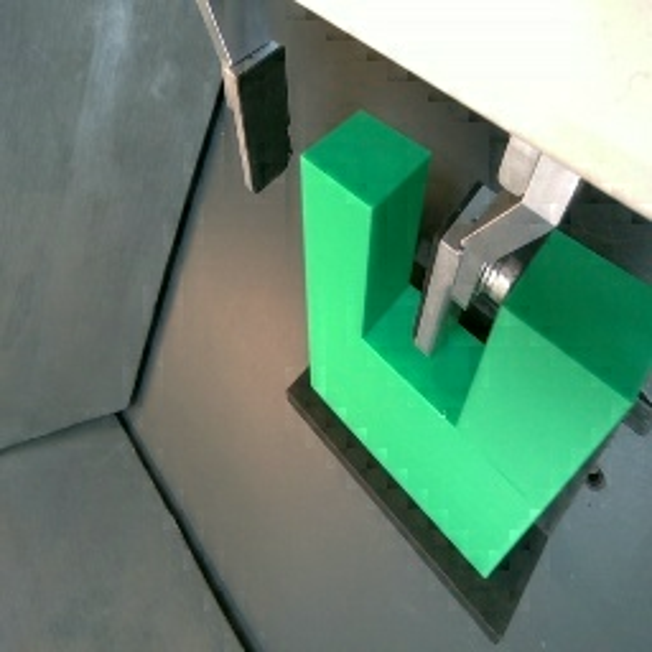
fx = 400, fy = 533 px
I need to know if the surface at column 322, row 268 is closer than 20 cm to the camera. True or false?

True.

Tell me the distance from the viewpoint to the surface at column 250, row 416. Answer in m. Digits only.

0.267

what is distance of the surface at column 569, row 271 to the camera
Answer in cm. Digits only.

10.1

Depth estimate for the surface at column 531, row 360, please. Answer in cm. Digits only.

9.5

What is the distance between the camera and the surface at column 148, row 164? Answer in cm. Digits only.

28.1

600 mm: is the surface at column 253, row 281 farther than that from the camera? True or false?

False.

